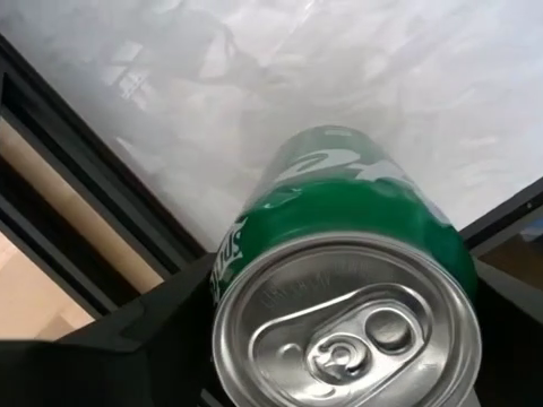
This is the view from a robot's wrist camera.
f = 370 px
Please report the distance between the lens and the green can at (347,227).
Approximately 2.9 inches.
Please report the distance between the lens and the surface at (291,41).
Approximately 6.9 inches.
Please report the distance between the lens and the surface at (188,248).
Approximately 8.4 inches.
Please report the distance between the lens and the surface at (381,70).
Approximately 6.8 inches.
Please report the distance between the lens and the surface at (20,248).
Approximately 8.7 inches.
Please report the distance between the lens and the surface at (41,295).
Approximately 9.6 inches.
